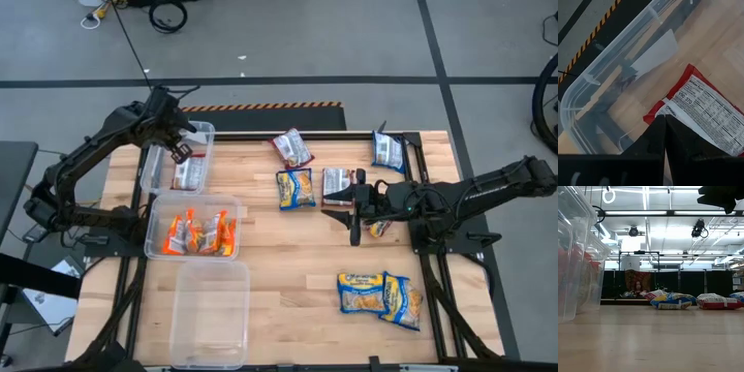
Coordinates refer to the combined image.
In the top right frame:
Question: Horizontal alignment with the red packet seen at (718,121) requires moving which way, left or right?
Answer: right

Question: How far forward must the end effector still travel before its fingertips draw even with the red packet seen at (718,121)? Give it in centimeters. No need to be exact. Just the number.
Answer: 11

